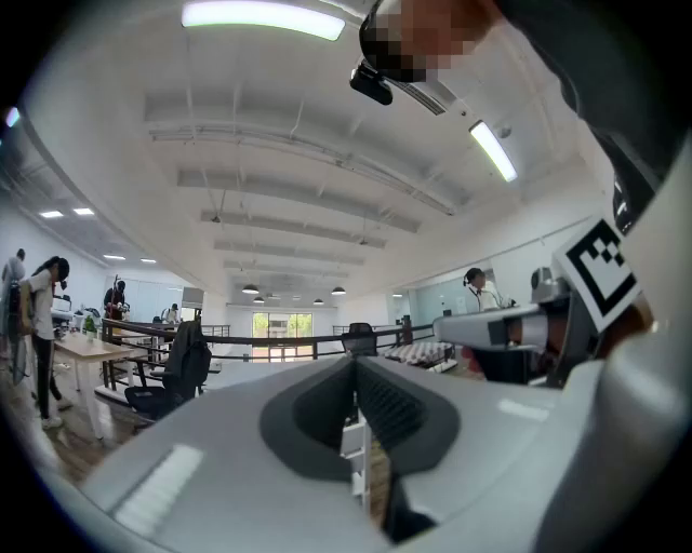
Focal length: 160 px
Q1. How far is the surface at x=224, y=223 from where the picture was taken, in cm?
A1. Around 342.5 centimetres

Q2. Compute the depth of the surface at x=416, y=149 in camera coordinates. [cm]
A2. Around 203.8 centimetres

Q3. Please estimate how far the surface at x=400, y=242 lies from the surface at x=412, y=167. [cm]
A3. Around 271.3 centimetres

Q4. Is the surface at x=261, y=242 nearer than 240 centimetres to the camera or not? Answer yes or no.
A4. No

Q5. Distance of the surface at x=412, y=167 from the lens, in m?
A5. Around 2.381 metres

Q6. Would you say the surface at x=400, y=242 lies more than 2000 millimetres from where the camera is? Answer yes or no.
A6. Yes

